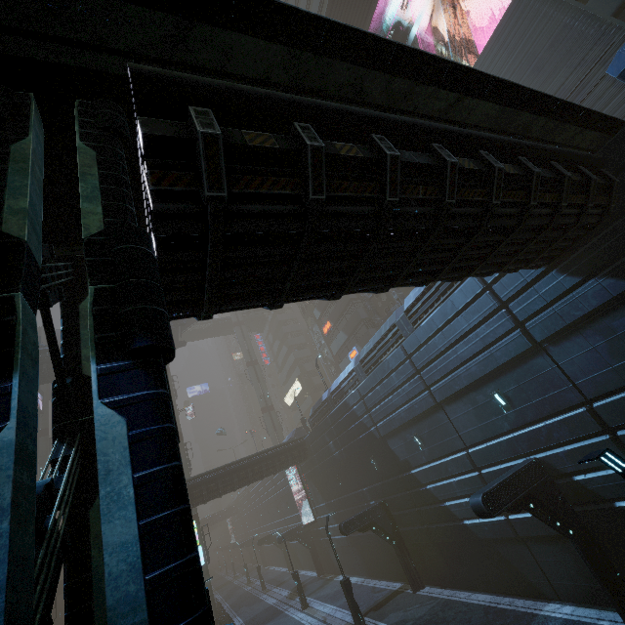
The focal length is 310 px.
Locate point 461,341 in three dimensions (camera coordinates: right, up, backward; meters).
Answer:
(6.85, -1.32, -14.37)

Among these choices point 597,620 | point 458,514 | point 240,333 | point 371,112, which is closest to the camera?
point 371,112

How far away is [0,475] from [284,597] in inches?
1571

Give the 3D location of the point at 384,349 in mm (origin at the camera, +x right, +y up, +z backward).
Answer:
(4490, -2291, -19547)

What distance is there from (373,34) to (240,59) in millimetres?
1948

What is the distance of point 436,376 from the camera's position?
51.5 feet

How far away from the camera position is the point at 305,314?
52188 mm

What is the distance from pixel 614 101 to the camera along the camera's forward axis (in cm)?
1661

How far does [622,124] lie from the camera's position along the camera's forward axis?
29.1ft

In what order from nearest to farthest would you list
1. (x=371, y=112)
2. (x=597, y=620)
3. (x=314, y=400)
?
(x=371, y=112), (x=597, y=620), (x=314, y=400)

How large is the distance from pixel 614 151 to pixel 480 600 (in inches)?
756

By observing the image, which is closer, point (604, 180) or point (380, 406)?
point (604, 180)

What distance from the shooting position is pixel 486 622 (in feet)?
42.9

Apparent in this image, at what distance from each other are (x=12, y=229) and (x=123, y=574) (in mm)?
2637

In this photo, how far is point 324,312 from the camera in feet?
145

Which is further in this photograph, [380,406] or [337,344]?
[337,344]

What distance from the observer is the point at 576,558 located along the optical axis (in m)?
11.5

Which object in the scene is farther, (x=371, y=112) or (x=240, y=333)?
(x=240, y=333)

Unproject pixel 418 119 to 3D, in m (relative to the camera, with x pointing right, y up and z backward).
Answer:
(1.90, 3.47, -5.62)

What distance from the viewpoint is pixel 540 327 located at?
11.2m

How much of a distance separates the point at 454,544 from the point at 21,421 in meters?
20.9

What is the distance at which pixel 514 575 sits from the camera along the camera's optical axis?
13.8 metres

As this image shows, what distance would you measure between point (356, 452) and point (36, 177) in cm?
2435
